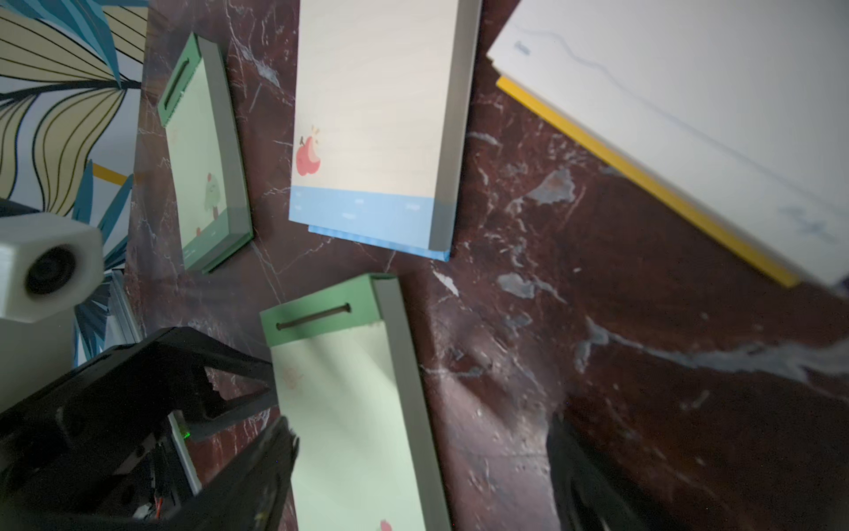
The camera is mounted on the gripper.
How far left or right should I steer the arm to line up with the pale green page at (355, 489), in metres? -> 0.03 metres to the left.
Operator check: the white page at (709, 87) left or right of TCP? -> Right.
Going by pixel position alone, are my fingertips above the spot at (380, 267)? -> No.
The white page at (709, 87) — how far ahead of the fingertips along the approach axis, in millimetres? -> 11 millimetres.
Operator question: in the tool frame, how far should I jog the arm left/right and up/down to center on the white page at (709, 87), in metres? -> 0.06 metres to the right, 0.09 metres up.
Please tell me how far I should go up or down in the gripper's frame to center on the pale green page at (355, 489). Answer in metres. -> 0.06 metres down.
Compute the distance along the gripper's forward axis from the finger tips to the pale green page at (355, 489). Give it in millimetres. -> 13 millimetres.
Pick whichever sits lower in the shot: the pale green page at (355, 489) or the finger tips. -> The pale green page at (355, 489).
